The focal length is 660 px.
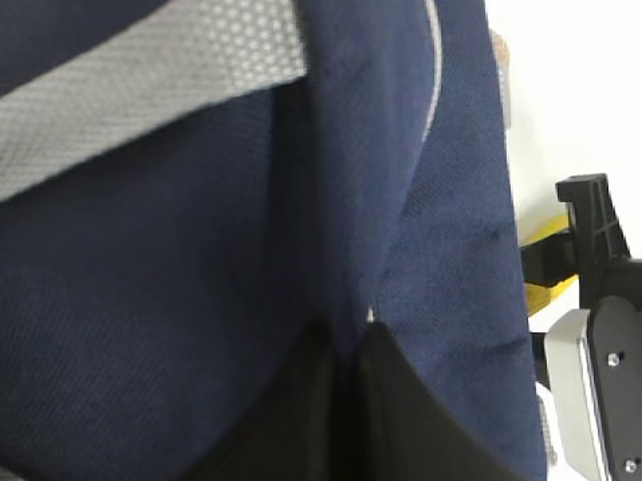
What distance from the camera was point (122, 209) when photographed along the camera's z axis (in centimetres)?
12.2

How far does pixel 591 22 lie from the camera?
1.576ft

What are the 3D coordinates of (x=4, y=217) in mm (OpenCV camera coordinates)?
(-57, -4, 122)

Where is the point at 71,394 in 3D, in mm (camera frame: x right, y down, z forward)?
(-46, 29, 125)

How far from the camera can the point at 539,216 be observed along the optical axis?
46.8 cm

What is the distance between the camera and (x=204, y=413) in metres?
0.128

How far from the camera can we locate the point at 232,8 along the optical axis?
104 mm

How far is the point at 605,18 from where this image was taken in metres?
0.487

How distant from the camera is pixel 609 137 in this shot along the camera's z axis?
49.6 centimetres

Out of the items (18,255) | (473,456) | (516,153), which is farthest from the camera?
(516,153)

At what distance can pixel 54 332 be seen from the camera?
0.406 ft

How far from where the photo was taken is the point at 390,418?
0.085 meters

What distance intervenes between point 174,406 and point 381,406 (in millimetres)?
54

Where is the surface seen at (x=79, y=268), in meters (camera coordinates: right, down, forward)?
(-0.044, 0.005, 0.123)

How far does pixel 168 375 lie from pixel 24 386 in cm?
2.6

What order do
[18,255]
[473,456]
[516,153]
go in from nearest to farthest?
[473,456], [18,255], [516,153]

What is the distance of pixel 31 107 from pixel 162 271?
3.6 centimetres

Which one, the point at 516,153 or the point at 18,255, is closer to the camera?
the point at 18,255

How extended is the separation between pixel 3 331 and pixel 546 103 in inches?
16.49

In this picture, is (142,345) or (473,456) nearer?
(473,456)

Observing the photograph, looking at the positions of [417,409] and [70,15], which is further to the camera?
[70,15]

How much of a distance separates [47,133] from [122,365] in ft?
0.144

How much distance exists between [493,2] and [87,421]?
0.395 m
